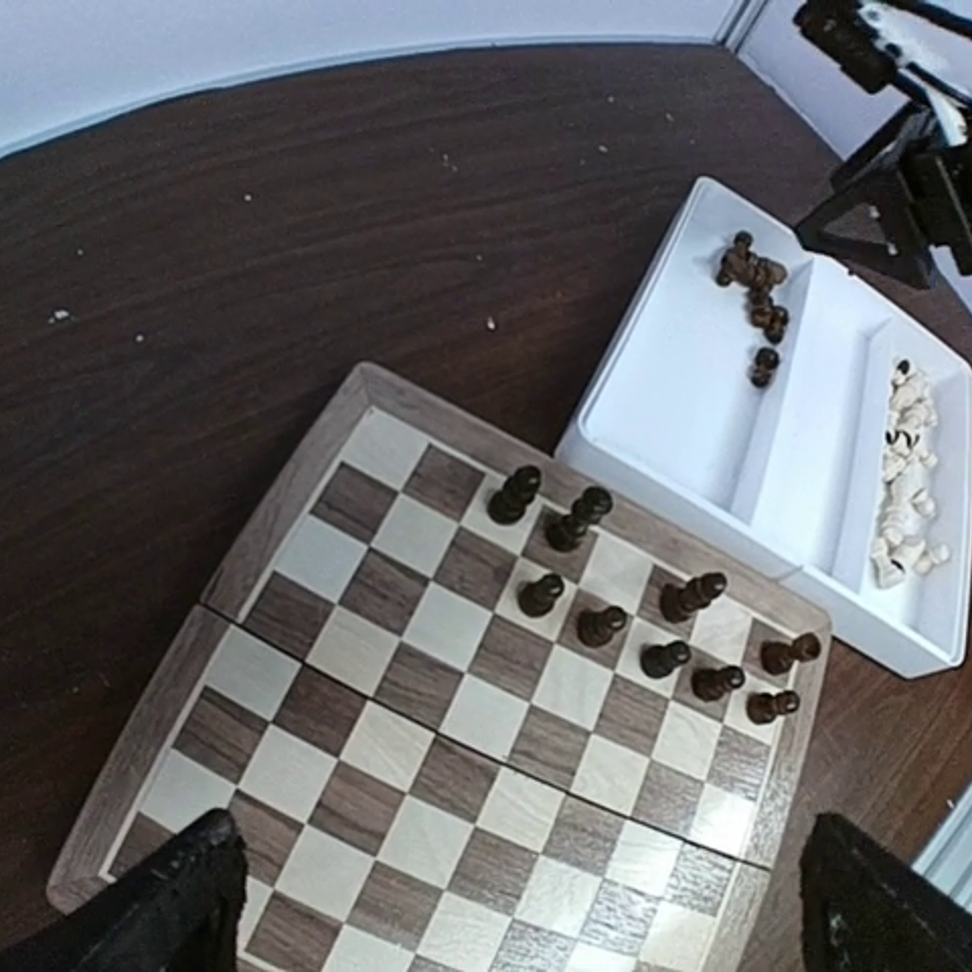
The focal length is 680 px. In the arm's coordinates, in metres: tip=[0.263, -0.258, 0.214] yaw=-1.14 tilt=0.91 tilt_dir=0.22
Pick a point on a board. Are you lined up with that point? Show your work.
Board: pixel (462, 788)
Spot straight below the gripper: (402, 830)
Gap right in the image ~ 0.024 m
Gap up in the image ~ 0.019 m
Image right, in the arm's axes = (cos(yaw), sin(yaw)) = (cos(-1.14), sin(-1.14)) = (0.418, -0.909)
Image up, in the arm's axes = (-sin(yaw), cos(yaw)) = (0.909, 0.418)
Move = gap right * image right + gap up * image up = 0.024 * (0.418, -0.909) + 0.019 * (0.909, 0.418) = (0.027, -0.014) m
New position = tip + move = (0.263, -0.258) + (0.027, -0.014) = (0.290, -0.272) m
Length of the move = sqrt(0.027**2 + (-0.014)**2) = 0.030 m
Lined up (within 0.02 m)? 0.030 >= 0.02, so no
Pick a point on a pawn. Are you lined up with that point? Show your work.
Pawn: pixel (768, 707)
Spot straight below the gripper: (402, 830)
Gap right in the image ~ 0.168 m
Gap up in the image ~ 0.055 m
Image right, in the arm's axes = (cos(yaw), sin(yaw)) = (cos(-1.14), sin(-1.14)) = (0.418, -0.909)
Image up, in the arm's axes = (-sin(yaw), cos(yaw)) = (0.909, 0.418)
Move = gap right * image right + gap up * image up = 0.168 * (0.418, -0.909) + 0.055 * (0.909, 0.418) = (0.120, -0.130) m
New position = tip + move = (0.263, -0.258) + (0.120, -0.130) = (0.383, -0.388) m
Length of the move = sqrt(0.120**2 + (-0.130)**2) = 0.177 m
Lined up (within 0.02 m)? 0.177 >= 0.02, so no
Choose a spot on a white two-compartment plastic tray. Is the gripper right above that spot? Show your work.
White two-compartment plastic tray: pixel (768, 474)
Spot straight below the gripper: (402, 830)
Gap right in the image ~ 0.189 m
Gap up in the image ~ 0.186 m
Image right, in the arm's axes = (cos(yaw), sin(yaw)) = (cos(-1.14), sin(-1.14)) = (0.418, -0.909)
Image up, in the arm's axes = (-sin(yaw), cos(yaw)) = (0.909, 0.418)
Move = gap right * image right + gap up * image up = 0.189 * (0.418, -0.909) + 0.186 * (0.909, 0.418) = (0.248, -0.094) m
New position = tip + move = (0.263, -0.258) + (0.248, -0.094) = (0.511, -0.352) m
Length of the move = sqrt(0.248**2 + (-0.094)**2) = 0.265 m
Lined up (within 0.02 m)? 0.265 >= 0.02, so no
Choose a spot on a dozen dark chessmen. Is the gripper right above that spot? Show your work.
Dozen dark chessmen: pixel (687, 598)
Spot straight below the gripper: (402, 830)
Gap right in the image ~ 0.120 m
Gap up in the image ~ 0.102 m
Image right, in the arm's axes = (cos(yaw), sin(yaw)) = (cos(-1.14), sin(-1.14)) = (0.418, -0.909)
Image up, in the arm's axes = (-sin(yaw), cos(yaw)) = (0.909, 0.418)
Move = gap right * image right + gap up * image up = 0.120 * (0.418, -0.909) + 0.102 * (0.909, 0.418) = (0.143, -0.066) m
New position = tip + move = (0.263, -0.258) + (0.143, -0.066) = (0.406, -0.324) m
Length of the move = sqrt(0.143**2 + (-0.066)**2) = 0.157 m
Lined up (within 0.02 m)? 0.157 >= 0.02, so no
